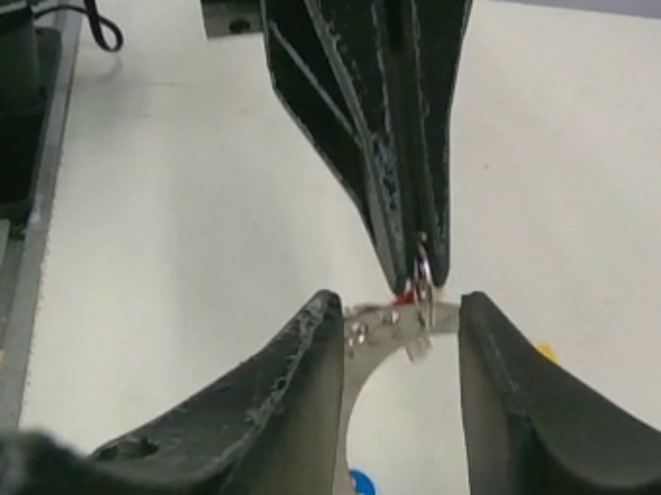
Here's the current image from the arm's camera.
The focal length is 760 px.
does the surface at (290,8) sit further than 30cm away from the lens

no

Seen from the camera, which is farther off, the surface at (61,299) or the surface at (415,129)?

Farther: the surface at (61,299)

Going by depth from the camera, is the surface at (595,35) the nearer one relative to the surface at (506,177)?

no

